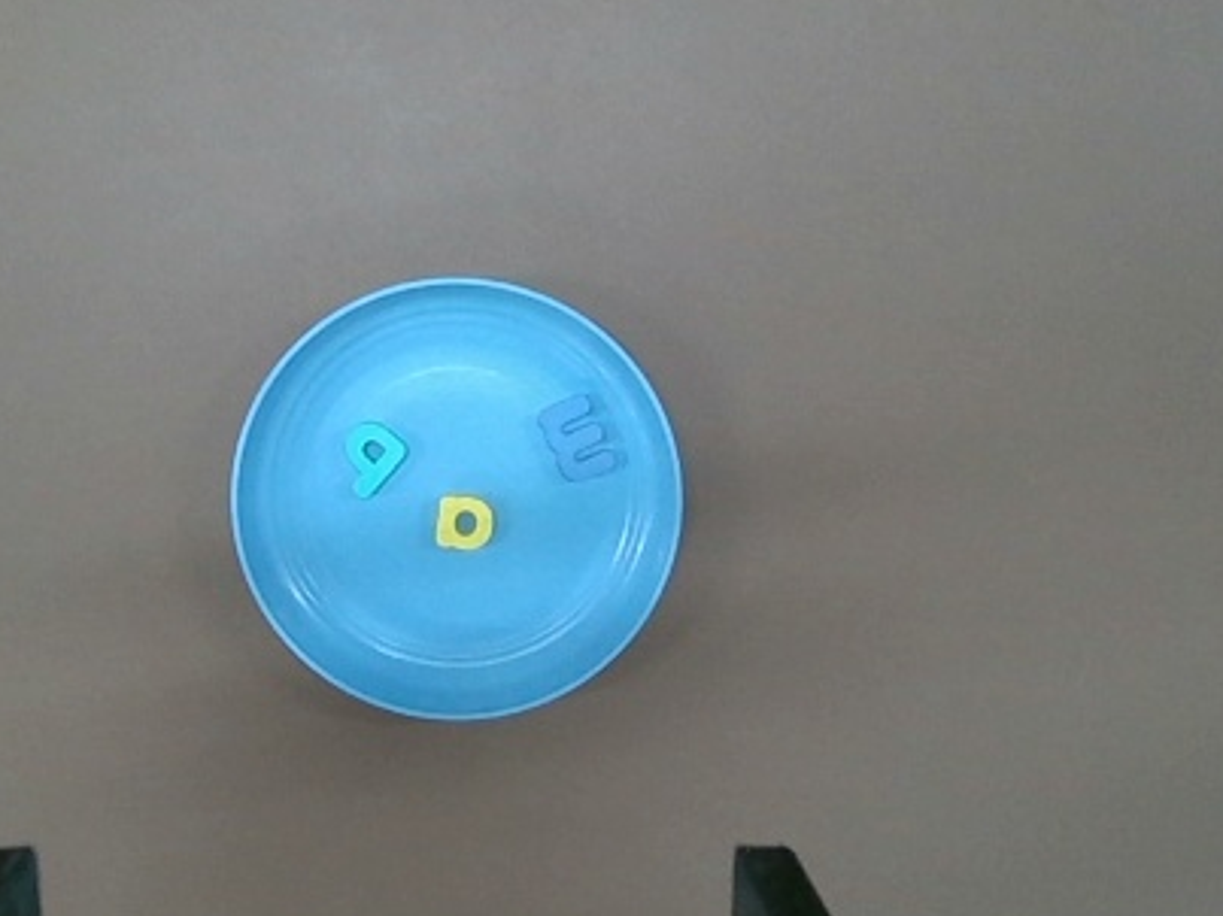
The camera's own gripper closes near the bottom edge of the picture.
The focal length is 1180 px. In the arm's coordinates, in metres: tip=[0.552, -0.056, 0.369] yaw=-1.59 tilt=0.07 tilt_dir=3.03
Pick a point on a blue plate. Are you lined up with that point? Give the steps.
Blue plate: pixel (459, 489)
Going straight down, the gripper lands at: (447, 435)
Offset right in the image ≈ 0.005 m
Offset up in the image ≈ -0.025 m
Image right, in the arm's axes = (cos(yaw), sin(yaw)) = (cos(-1.59), sin(-1.59)) = (-0.019, -1.000)
Image up, in the arm's axes = (-sin(yaw), cos(yaw)) = (1.000, -0.019)
Move = offset right × image right + offset up × image up = 0.005 × (-0.019, -1.000) + (-0.025) × (1.000, -0.019) = (-0.025, -0.005) m
New position = tip + move = (0.552, -0.056) + (-0.025, -0.005) = (0.527, -0.061) m
Length of the move = √((-0.025)² + (-0.005)²) = 0.025 m
Lined up (within 0.02 m)? 0.025 ≥ 0.02, so no
